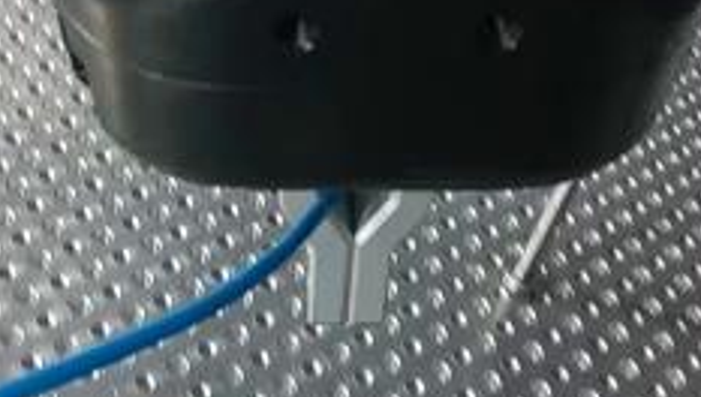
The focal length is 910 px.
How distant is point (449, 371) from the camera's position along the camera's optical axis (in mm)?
355

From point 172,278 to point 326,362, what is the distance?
70 mm

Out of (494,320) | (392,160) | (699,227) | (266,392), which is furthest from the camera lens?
(699,227)

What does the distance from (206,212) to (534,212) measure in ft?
0.526

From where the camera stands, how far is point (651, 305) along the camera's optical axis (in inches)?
16.37

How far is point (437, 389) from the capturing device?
346mm

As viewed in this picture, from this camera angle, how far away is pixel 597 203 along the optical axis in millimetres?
468

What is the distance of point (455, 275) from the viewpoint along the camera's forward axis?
39.8 cm

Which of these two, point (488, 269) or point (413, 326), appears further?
point (488, 269)

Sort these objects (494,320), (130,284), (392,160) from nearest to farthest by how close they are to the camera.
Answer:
(392,160) → (130,284) → (494,320)

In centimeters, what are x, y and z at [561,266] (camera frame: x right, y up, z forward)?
(9.5, -3.1, 42.0)

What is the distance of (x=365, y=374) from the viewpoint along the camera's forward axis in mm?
345

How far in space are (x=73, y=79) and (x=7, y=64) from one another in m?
0.033

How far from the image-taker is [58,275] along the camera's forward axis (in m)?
0.344

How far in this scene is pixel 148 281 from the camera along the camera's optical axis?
1.170 ft

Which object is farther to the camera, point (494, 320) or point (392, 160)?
point (494, 320)

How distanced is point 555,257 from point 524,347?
2.52 inches

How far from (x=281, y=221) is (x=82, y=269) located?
9.1cm

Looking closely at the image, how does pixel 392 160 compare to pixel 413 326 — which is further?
pixel 413 326

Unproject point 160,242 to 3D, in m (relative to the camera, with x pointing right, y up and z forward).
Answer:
(-0.078, -0.018, 0.372)

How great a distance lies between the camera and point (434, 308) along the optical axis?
1.246ft

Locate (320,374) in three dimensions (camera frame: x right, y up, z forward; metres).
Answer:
(-0.011, -0.066, 0.338)

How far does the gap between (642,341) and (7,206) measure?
0.271 m
